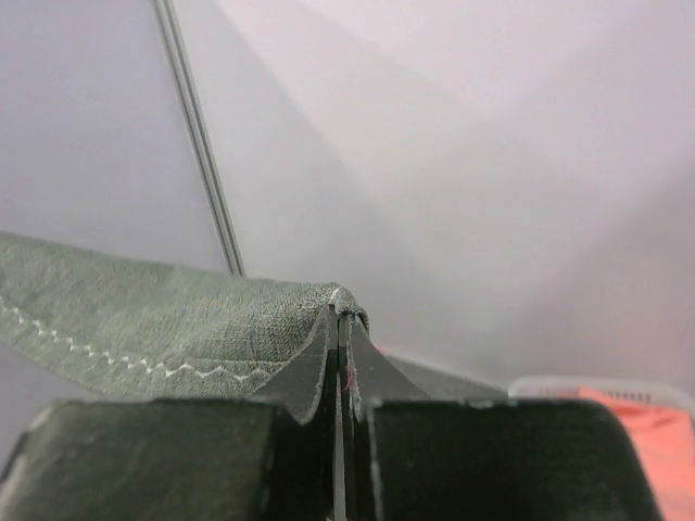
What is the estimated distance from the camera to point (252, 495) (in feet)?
0.099

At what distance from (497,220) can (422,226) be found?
13.5 cm

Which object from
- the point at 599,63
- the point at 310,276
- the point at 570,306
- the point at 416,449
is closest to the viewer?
the point at 416,449

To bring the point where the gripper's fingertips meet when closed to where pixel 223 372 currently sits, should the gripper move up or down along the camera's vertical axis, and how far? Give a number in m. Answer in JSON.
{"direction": "down", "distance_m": 0.022}

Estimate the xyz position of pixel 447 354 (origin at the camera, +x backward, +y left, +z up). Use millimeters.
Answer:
(-880, -213, -193)

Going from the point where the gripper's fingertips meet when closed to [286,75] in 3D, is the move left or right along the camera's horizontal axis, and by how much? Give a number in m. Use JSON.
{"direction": "left", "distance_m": 0.107}

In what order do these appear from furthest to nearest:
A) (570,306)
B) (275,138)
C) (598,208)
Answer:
(275,138)
(570,306)
(598,208)

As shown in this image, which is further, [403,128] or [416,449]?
[403,128]

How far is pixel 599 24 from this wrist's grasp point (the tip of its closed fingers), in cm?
55.5

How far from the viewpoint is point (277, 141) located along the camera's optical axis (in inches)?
33.90

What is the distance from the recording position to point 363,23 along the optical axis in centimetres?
65.3

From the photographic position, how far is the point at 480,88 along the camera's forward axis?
60.7cm

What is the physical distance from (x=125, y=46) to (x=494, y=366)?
37.42 inches

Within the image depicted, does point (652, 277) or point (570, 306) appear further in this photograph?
point (570, 306)

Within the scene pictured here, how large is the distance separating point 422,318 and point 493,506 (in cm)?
86.2

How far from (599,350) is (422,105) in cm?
49.3

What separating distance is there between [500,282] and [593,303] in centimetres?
14.5

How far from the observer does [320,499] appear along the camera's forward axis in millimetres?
68

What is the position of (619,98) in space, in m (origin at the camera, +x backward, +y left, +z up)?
(-0.524, -0.342, 0.204)

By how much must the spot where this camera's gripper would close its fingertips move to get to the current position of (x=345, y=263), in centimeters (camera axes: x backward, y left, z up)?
(-76.8, -0.3, 1.7)

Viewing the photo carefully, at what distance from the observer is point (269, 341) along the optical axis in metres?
0.161

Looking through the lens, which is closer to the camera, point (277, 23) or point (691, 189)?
point (691, 189)

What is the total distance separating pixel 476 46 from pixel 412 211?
0.929 feet

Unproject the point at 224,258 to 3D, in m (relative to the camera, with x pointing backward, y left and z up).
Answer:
(-1.107, 0.316, 0.007)

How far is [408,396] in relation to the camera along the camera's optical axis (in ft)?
0.248

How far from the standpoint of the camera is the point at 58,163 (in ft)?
2.461

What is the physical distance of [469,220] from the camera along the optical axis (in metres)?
0.714
